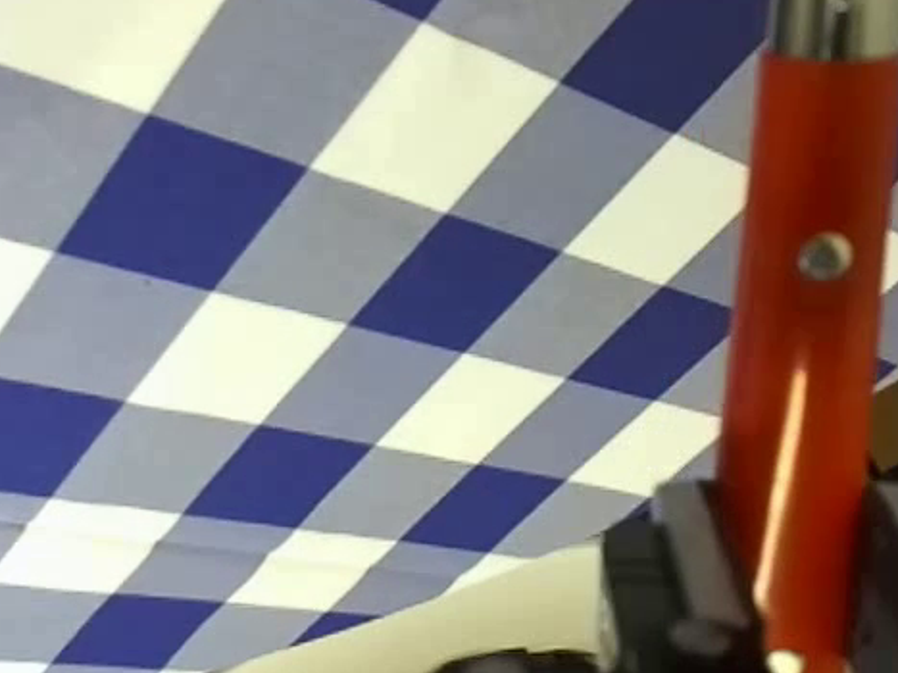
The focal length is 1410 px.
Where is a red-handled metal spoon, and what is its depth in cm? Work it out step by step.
Location: (822, 189)
Opposite edges: (742, 223), (887, 237)
Size in the image = √((887 − 742)² + (237 − 223)²) = 146 px
Actual size ≈ 1.5 cm
Distance = focal length × actual size / size in the image = 1410 × 1.5 / 146 = 14.5 cm
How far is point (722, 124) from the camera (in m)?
0.345
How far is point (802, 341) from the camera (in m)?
0.151
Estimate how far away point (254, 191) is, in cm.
31.4
